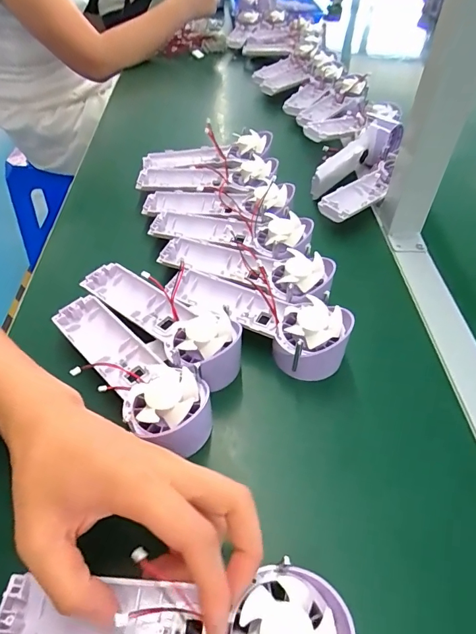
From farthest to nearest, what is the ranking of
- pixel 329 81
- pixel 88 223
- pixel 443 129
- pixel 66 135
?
1. pixel 88 223
2. pixel 66 135
3. pixel 329 81
4. pixel 443 129

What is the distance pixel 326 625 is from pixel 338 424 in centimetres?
16.8

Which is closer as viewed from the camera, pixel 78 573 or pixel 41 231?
pixel 78 573

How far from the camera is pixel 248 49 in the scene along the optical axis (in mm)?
914

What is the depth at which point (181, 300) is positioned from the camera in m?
0.383

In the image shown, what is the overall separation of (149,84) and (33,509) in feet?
3.027

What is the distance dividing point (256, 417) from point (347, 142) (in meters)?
0.419

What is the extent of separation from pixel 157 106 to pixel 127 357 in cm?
76.3

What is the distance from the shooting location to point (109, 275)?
1.368 ft

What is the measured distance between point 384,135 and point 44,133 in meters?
0.819

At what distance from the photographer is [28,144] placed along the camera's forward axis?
41.82 inches

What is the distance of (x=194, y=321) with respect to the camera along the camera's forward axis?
13.58 inches

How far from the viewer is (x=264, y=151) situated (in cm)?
56.2

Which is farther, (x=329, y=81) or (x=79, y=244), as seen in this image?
(x=79, y=244)

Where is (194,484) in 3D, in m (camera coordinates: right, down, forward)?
(-0.024, 0.090, 0.227)

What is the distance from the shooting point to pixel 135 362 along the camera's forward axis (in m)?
0.345

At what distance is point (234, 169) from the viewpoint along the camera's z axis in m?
0.523

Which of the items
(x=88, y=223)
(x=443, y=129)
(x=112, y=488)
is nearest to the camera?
(x=112, y=488)

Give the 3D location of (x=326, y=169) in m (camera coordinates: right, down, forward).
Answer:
(0.111, -0.184, 0.527)

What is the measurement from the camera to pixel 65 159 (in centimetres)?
103.6

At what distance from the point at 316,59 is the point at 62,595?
86.6 cm

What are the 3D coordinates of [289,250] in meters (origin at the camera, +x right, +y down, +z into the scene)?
(0.050, -0.064, 0.406)

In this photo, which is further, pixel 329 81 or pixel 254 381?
pixel 329 81
